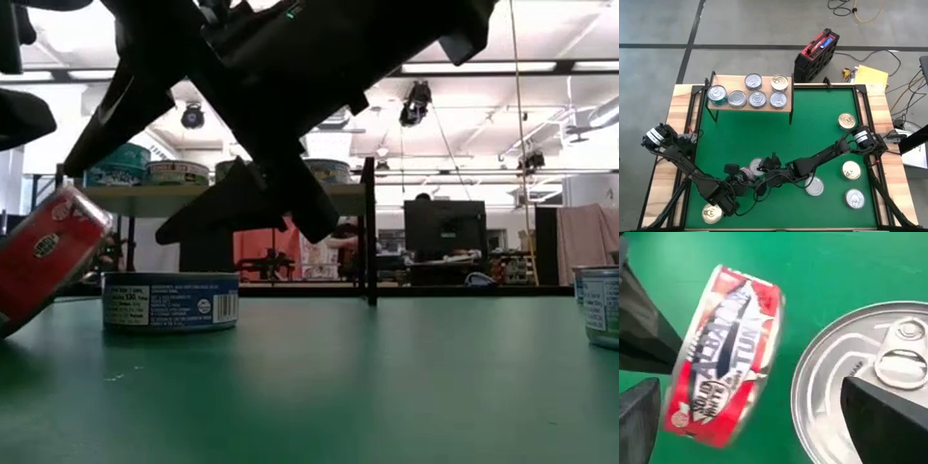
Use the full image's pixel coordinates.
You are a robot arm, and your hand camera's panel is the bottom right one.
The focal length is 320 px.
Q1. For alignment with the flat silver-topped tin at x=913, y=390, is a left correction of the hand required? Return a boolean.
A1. False

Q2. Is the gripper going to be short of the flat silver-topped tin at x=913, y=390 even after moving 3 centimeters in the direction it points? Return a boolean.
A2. False

